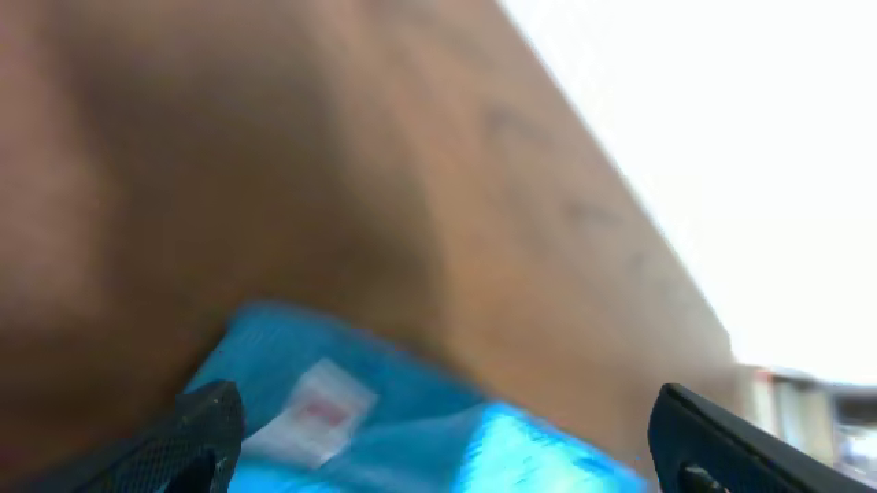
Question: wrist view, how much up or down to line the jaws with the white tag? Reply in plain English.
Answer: Offset is 3.7 cm down.

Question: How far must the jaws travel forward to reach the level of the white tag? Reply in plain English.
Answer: 2.3 cm along the approach axis.

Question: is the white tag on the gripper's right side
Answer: no

